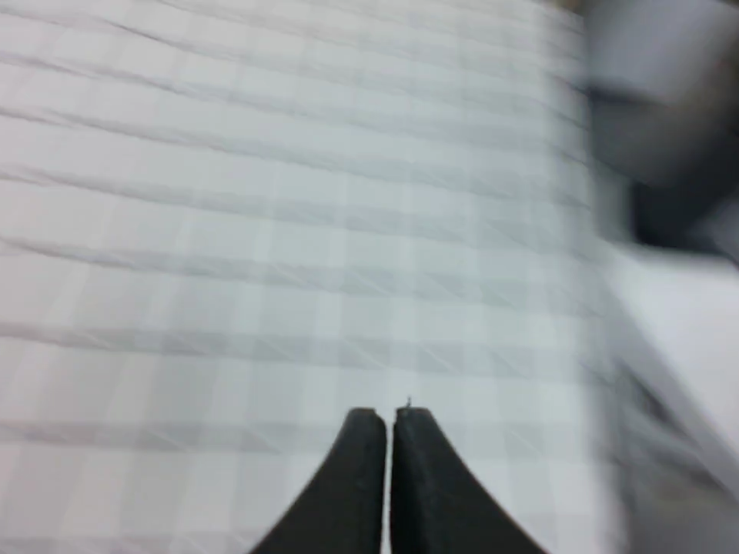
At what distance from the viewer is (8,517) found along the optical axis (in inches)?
9.51

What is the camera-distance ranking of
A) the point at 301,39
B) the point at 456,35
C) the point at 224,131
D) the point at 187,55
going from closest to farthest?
the point at 224,131, the point at 187,55, the point at 301,39, the point at 456,35

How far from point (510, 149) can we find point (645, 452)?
212 millimetres

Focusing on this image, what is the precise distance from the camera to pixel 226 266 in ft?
1.11

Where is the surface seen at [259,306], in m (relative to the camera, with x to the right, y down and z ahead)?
(-0.052, 0.014, 0.327)

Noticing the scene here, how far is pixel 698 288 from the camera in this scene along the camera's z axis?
433mm

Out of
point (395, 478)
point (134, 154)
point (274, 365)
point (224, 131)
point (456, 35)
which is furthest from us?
point (456, 35)

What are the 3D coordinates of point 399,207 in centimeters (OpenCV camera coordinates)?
(1.7, -4.0, 39.7)

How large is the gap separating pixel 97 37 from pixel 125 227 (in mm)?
157

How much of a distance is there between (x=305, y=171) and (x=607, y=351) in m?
0.19

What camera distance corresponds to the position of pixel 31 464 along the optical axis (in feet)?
0.84

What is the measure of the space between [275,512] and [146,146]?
0.689ft

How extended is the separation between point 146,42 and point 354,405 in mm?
271

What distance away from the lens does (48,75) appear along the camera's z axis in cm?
39.2

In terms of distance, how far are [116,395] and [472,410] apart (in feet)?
0.51

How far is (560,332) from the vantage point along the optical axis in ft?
1.21

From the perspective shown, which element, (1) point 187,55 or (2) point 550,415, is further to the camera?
(1) point 187,55

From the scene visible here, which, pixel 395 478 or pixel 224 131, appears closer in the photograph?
pixel 395 478

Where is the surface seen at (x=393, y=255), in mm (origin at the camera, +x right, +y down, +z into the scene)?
(13, -12, 372)

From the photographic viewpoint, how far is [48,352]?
0.933 feet

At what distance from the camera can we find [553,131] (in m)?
0.49

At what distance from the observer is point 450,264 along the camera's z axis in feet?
1.24

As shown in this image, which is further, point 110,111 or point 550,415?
point 110,111
